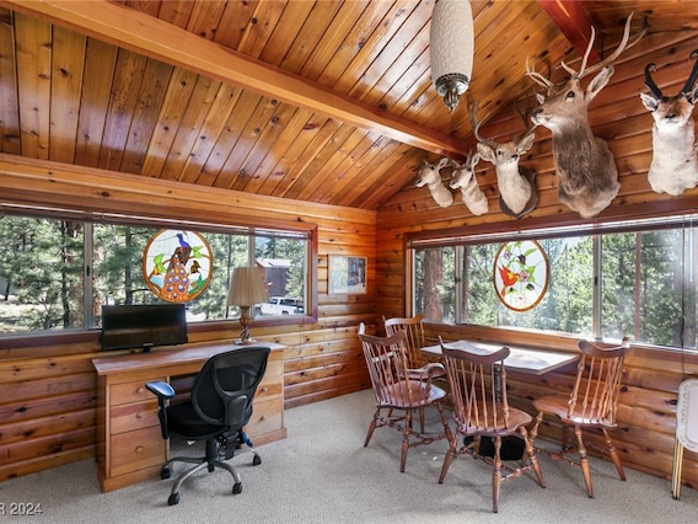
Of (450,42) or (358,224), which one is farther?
(358,224)

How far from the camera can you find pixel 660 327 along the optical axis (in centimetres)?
272

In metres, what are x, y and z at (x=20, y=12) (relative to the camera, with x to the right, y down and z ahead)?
(-1.73, -1.31, 2.03)

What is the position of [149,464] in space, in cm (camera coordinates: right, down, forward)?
(-147, 149, 278)

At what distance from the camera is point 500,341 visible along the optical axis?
11.8 feet

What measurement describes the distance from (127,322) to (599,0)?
4.33 m

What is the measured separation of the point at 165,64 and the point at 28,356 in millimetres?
2406

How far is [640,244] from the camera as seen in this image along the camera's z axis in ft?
9.32

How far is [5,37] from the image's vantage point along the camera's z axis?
2212 mm

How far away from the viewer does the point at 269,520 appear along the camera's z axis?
7.44 ft

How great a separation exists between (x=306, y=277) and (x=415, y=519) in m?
2.83

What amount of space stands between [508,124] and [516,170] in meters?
0.75

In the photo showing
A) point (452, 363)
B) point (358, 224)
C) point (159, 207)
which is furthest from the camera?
point (358, 224)

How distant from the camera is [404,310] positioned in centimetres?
470

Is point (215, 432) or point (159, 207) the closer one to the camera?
point (215, 432)

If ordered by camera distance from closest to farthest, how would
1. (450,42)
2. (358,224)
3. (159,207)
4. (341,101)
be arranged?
(450,42), (341,101), (159,207), (358,224)

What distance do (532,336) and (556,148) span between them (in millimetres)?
1680

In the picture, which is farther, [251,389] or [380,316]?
[380,316]

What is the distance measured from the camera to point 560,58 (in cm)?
317

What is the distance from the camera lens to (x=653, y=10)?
2442 millimetres

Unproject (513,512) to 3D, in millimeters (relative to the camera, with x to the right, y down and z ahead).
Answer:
(1036, 1576, 2267)

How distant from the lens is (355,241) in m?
4.97

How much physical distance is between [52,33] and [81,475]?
9.88 ft
